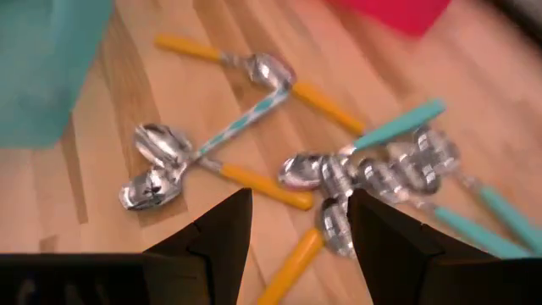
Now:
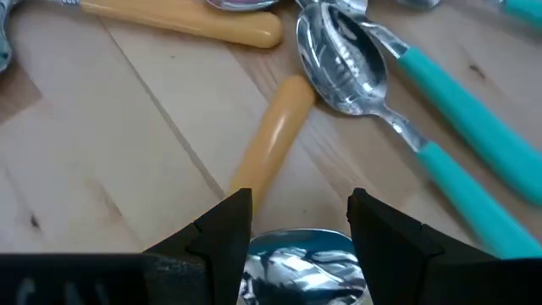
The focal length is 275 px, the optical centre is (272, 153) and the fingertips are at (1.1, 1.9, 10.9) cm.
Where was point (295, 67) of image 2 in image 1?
[316, 223]
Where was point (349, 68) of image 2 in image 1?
[343, 234]
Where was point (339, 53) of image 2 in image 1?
[340, 227]
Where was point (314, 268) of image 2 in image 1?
out of view
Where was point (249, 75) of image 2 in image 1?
[292, 222]
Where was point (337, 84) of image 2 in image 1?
[337, 240]
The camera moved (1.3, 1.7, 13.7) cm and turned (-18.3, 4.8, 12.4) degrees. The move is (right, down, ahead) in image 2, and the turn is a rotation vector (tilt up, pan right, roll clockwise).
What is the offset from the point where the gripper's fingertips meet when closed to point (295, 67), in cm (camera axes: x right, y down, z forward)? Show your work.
In image 1: (316, 223)
Lens distortion: small
With the camera's turn undone = (316, 223) rotated by (18.3, -4.8, -12.4) degrees = (296, 126)
Parallax in y = 126 − 67 = 59 px
Pixels from centre = 126 − 153 = -27 px
Depth = (focal length × move down − pixels from centre × move ahead) ÷ parallax = (275 × 1.7 − (-27) × 13.7) ÷ 59 = (467.5 − (-369.9)) ÷ 59 = 837.4 ÷ 59 = 14.2 cm
Right of the camera = (x − centre x) × depth ÷ focal length = (295 − 272) × 14.2 ÷ 275 = 1.2 cm
Down from the camera = (y − centre y) × depth ÷ focal length = (67 − 153) × 14.2 ÷ 275 = -4.4 cm
Offset = (right, down, depth) − fingertips = (1.2, -4.4, 14.2) − (1.1, 1.9, 10.9) = (0.1, -6.3, 3.3) cm
Would the fingertips close on that exact spot? no
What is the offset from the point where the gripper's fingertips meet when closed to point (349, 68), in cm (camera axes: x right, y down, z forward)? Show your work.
In image 1: (343, 234)
Lens distortion: small
With the camera's turn undone = (343, 234) rotated by (18.3, -4.8, -12.4) degrees = (323, 130)
Parallax in y = 130 − 68 = 62 px
Pixels from centre = 130 − 153 = -23 px
Depth = (focal length × move down − pixels from centre × move ahead) ÷ parallax = (275 × 1.7 − (-23) × 13.7) ÷ 62 = (467.5 − (-315.1)) ÷ 62 = 782.6 ÷ 62 = 12.6 cm
Right of the camera = (x − centre x) × depth ÷ focal length = (349 − 272) × 12.6 ÷ 275 = 3.5 cm
Down from the camera = (y − centre y) × depth ÷ focal length = (68 − 153) × 12.6 ÷ 275 = -3.9 cm
Offset = (right, down, depth) − fingertips = (3.5, -3.9, 12.6) − (1.1, 1.9, 10.9) = (2.4, -5.8, 1.7) cm
Would the fingertips close on that exact spot? no
